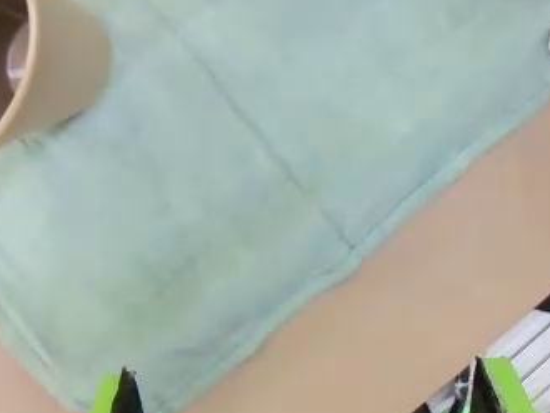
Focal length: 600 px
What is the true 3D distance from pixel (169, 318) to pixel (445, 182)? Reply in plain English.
Best guess: 18.9 cm.
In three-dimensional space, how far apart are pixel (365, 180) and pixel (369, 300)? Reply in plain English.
The distance is about 7.9 cm.
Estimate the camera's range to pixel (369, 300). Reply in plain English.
Roughly 37.8 cm.
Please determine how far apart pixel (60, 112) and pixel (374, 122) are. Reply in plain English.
Around 17.5 cm, point to point.
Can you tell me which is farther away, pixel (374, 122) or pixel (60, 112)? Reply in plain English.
Pixel (374, 122) is further away.
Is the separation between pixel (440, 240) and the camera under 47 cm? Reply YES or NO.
YES.
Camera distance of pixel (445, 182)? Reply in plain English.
Roughly 36.5 cm from the viewpoint.
